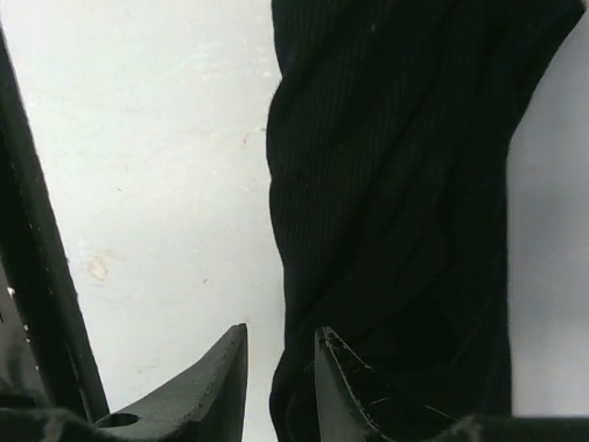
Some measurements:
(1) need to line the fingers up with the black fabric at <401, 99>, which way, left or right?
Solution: Right.
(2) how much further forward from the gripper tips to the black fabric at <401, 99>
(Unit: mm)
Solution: Approx. 37 millimetres.
